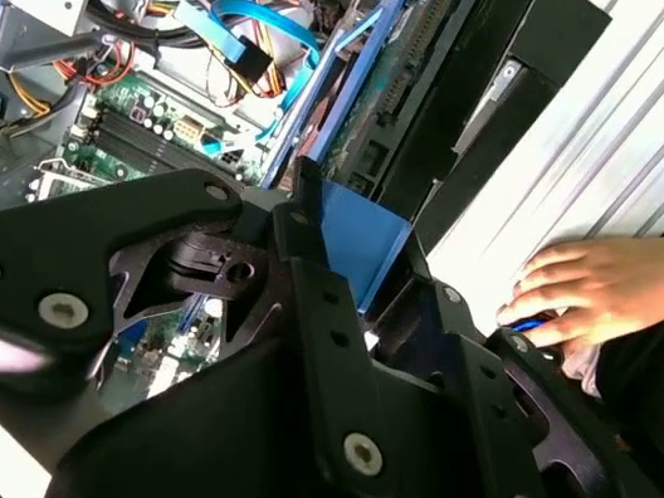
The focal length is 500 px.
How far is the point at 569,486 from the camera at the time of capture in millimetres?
99

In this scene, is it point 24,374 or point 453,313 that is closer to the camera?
point 24,374

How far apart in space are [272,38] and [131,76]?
0.12 metres

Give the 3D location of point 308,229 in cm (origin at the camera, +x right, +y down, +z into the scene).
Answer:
(-0.5, -0.5, 11.6)

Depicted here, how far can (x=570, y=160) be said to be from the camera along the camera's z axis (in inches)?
17.38

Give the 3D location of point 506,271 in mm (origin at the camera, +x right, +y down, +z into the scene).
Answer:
(170, 21, 492)

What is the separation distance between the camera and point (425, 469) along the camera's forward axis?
0.254ft

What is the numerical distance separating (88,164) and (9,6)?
0.19 meters

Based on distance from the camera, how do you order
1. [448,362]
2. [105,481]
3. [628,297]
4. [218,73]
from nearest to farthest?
[105,481] → [448,362] → [218,73] → [628,297]

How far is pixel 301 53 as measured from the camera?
0.38m

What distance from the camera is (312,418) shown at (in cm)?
6.7

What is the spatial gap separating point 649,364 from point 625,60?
1.288 ft

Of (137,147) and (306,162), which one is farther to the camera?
(137,147)

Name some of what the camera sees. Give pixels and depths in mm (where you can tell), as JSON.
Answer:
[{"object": "drive", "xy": [384, 76]}, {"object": "blue carrier", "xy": [361, 243], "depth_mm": 135}]

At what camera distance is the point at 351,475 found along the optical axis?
62 millimetres

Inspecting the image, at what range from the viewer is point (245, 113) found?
0.41 meters

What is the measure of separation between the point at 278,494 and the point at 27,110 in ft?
1.48

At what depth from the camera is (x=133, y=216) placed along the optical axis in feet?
0.29
